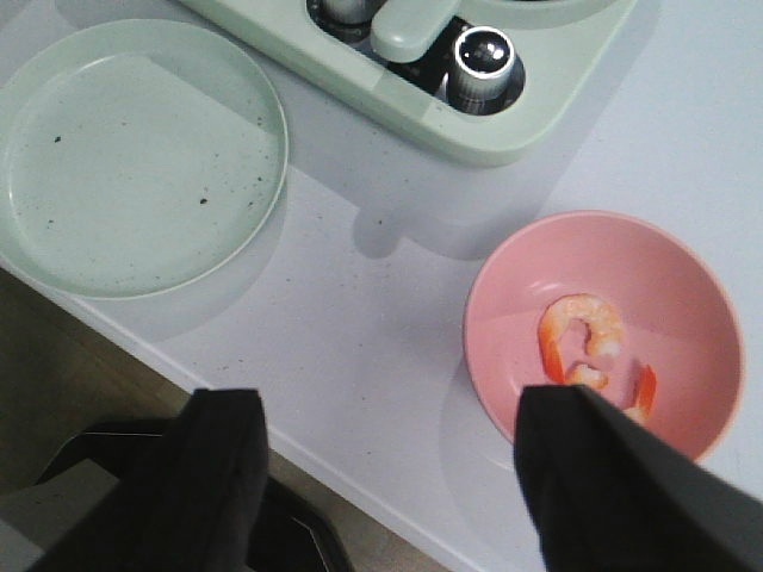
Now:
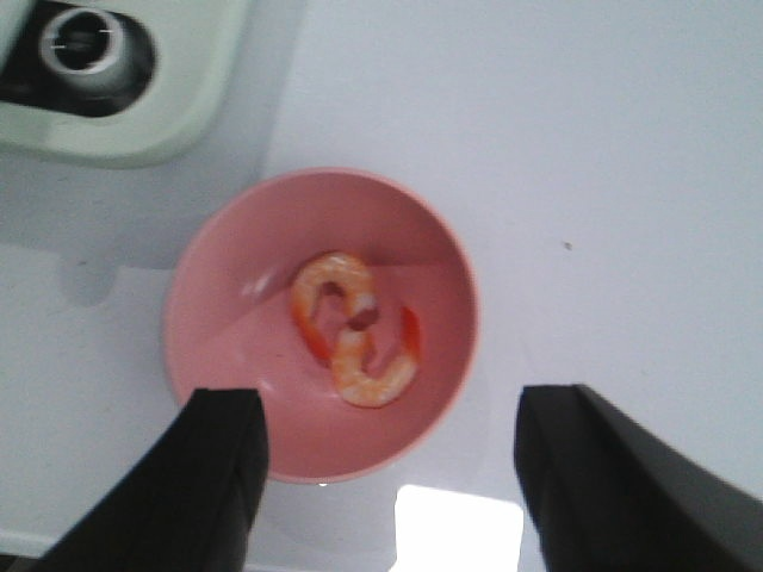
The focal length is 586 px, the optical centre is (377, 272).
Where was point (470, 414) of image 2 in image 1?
hidden
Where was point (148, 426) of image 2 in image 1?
[381, 374]
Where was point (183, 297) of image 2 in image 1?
[482, 276]
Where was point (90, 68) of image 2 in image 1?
[481, 74]
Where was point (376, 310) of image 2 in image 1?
[617, 360]
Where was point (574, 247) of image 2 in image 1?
out of view
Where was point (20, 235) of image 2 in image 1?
[337, 182]
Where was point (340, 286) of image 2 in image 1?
[591, 327]
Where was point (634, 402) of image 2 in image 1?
out of view
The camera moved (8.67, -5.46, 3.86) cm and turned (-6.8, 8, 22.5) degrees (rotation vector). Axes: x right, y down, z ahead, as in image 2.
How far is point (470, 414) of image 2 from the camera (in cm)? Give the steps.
Same point in image 1: hidden, so can't triangulate
Estimated depth ≈ 30.5 cm
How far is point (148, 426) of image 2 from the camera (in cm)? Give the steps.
Same point in image 1: (381, 374)
Lens distortion: small
Corrected for the turn = (381, 374) rotated by (6.8, -8, -22.5) degrees = (326, 312)
Parallax in x = 326 - 148 = 178 px
Pixels from centre = 326 - 377 = -51 px
Depth = (focal length × move right - pixels from centre × move ahead) / parallax = (586 × 8.67 - (-51) × 3.86) / 178 = (5080.62 - (-196.86)) / 178 = 5277.48 / 178 = 29.6 cm
